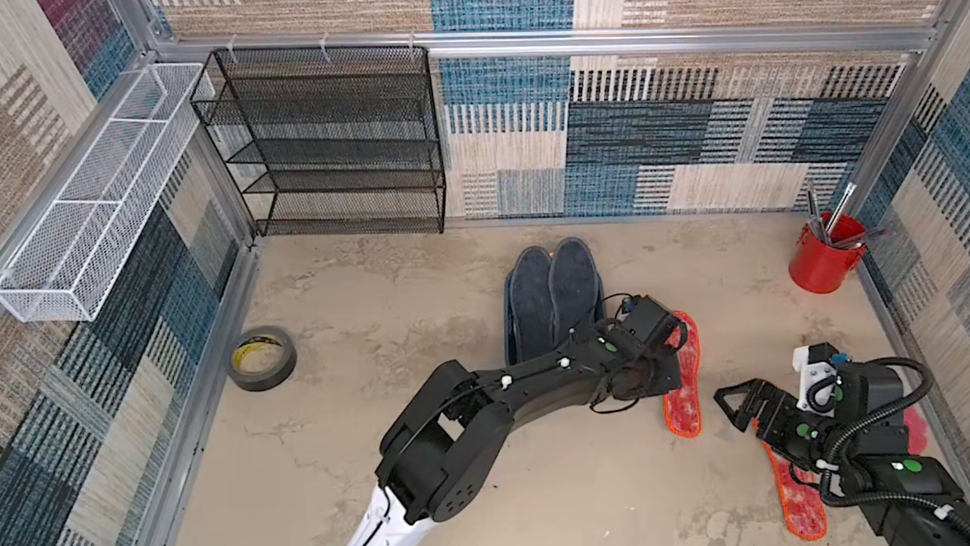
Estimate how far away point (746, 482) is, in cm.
89.9
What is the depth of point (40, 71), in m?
0.74
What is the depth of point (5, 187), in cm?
69.0
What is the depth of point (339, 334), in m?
1.08
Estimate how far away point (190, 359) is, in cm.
107.0
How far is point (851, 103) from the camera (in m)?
1.08
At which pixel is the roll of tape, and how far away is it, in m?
(261, 357), 1.042 m
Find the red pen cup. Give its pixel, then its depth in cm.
(829, 248), 104.4 cm
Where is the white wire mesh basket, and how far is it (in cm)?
(74, 256), 73.0 cm
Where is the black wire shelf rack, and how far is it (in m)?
(313, 135), 1.105 m
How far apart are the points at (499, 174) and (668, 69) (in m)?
0.36
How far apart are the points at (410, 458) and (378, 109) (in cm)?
69.6
